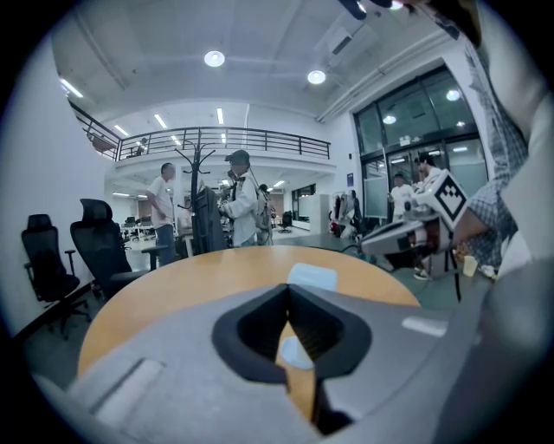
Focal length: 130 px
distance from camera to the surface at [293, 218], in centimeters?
620.2 cm.
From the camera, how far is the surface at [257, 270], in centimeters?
51.2 cm.
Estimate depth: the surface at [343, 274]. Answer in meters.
0.434 m.
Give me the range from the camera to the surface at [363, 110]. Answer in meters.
3.036 m.
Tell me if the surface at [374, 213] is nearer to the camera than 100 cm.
No.
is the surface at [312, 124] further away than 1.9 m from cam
Yes.
